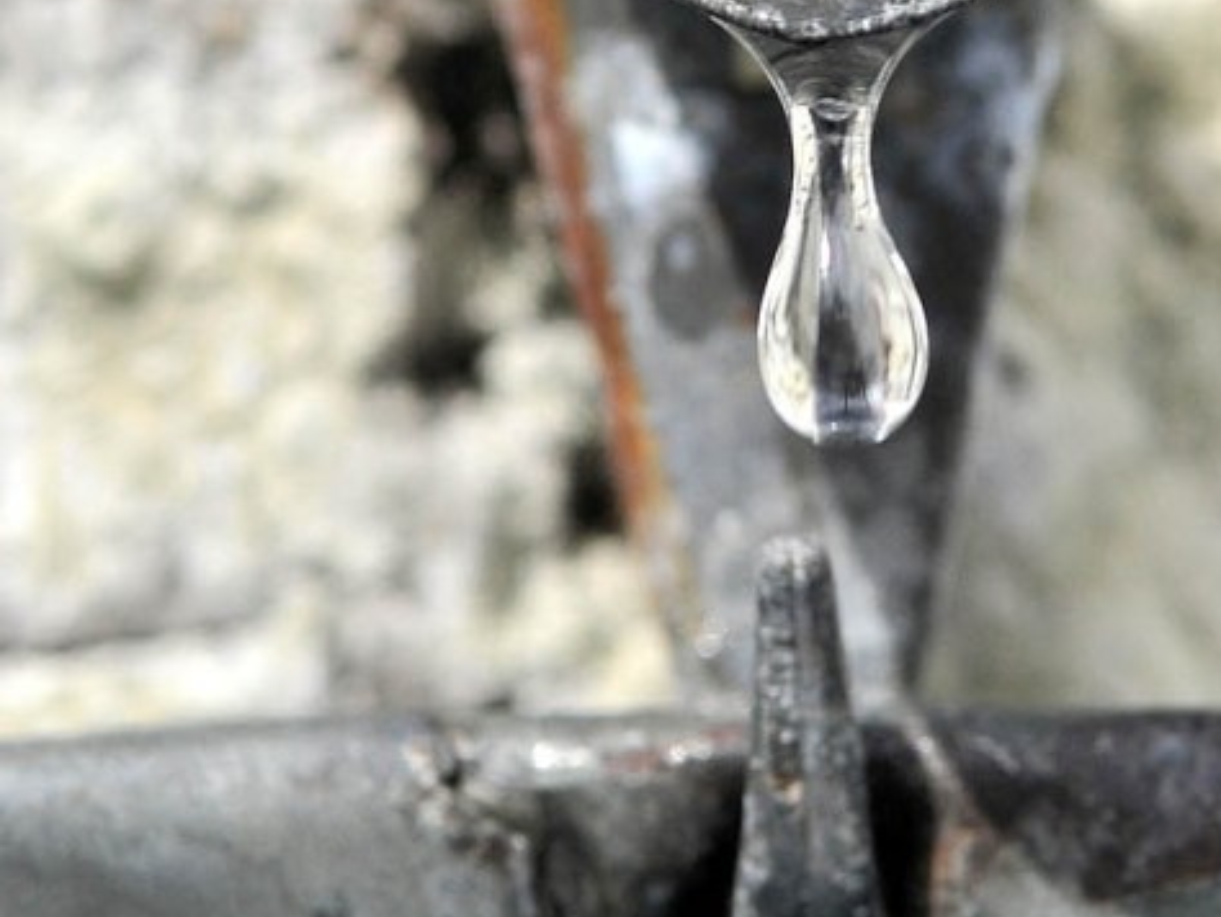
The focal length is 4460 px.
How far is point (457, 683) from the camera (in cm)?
20.1
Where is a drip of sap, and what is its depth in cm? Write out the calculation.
Location: (835, 253)
Edge pixels: (830, 42), (846, 439)
Size in pixels = √((846 - 830)² + (439 - 42)²) = 397 px
Actual size ≈ 1.4 cm
Distance from the camera = focal length × actual size / size in pixels = 4460 × 1.4 / 397 = 15.7 cm
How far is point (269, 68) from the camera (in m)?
0.207
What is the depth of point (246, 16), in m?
0.208
